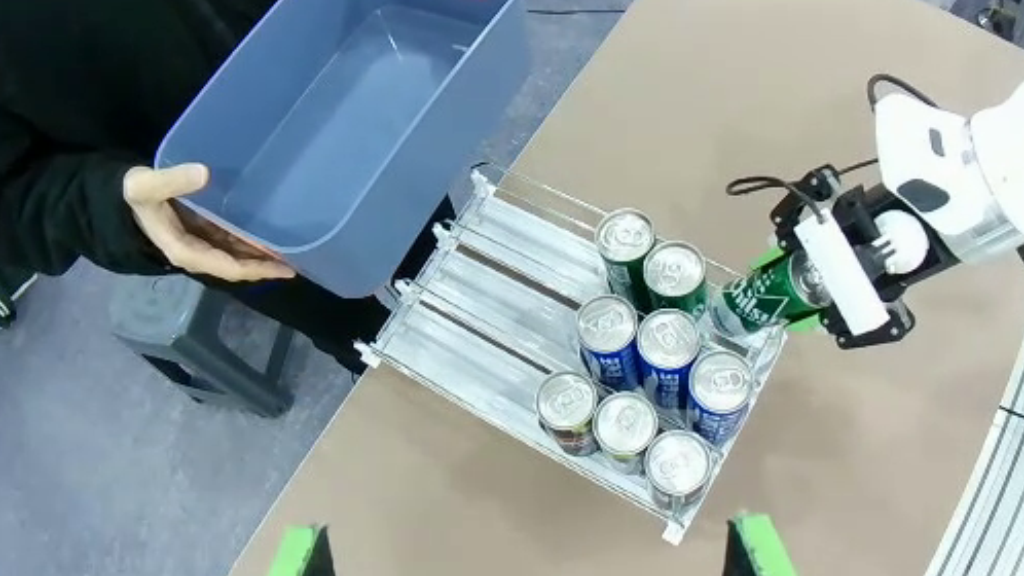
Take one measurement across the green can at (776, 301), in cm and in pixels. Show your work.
Real size ≈ 5.0 cm
Opposite edges: (759, 267), (787, 322)
Size in the image = √((787 − 759)² + (322 − 267)²) = 62 px
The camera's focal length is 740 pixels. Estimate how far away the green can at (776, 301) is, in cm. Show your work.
Distance from the camera = focal length × real size / size in the image = 740 × 5.0 / 62 = 59.7 cm
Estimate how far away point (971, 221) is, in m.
0.389
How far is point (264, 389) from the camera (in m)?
1.668
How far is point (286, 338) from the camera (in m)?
1.802
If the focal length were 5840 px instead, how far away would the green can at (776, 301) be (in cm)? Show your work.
Distance from the camera = focal length × real size / size in the image = 5840 × 5.0 / 62 = 471.0 cm
